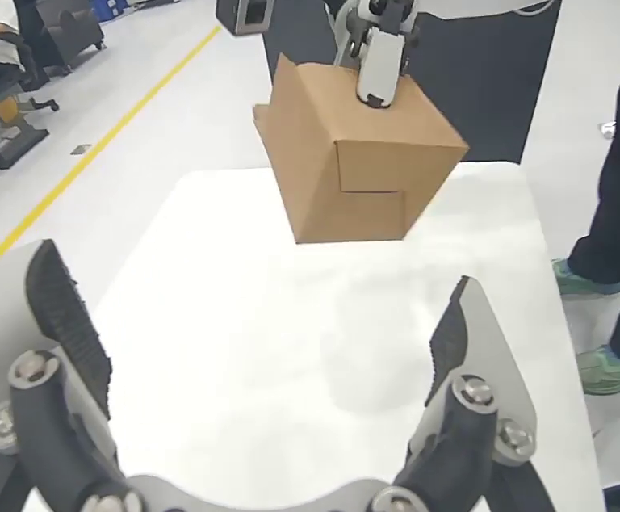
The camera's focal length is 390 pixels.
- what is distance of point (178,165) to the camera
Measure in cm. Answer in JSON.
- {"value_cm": 206.7}
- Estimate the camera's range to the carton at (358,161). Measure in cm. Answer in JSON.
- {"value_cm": 21.4}
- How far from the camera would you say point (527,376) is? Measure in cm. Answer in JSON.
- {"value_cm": 40.4}
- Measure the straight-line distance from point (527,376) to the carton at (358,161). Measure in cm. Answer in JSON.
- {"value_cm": 31.7}
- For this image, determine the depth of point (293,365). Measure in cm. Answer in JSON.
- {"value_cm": 44.4}
